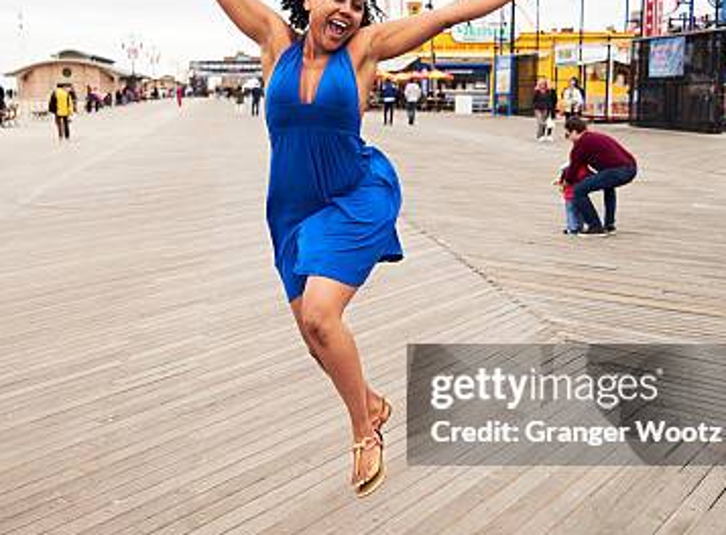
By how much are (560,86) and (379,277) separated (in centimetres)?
4016

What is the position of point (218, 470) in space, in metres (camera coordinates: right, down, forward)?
(-0.57, 0.80, 3.39)

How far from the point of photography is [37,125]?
118ft

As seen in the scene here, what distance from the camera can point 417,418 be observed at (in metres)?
4.06

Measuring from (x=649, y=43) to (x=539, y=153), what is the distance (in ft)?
32.1

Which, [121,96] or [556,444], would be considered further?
[121,96]

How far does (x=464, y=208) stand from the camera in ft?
36.0

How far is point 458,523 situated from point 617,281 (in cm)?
421

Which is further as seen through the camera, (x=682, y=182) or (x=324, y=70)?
(x=682, y=182)

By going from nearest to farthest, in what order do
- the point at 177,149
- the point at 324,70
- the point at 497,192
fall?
the point at 324,70
the point at 497,192
the point at 177,149

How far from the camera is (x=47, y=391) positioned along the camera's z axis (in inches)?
169

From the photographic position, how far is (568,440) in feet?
12.5

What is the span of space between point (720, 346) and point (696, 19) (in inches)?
2046

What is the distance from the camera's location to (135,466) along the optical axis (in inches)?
134

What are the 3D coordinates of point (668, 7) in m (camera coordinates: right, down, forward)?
(20.94, -17.98, 61.72)

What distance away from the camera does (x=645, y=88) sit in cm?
2801

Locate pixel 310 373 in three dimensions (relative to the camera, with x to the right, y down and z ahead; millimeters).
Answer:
(-283, 559, 4616)

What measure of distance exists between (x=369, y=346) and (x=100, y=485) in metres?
2.10

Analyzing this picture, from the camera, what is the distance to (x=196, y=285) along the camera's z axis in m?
6.65

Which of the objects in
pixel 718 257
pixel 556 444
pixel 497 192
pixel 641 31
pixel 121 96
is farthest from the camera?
pixel 121 96

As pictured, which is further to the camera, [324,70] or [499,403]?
[499,403]

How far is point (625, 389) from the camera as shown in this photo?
445 cm

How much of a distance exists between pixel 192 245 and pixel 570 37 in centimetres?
5540
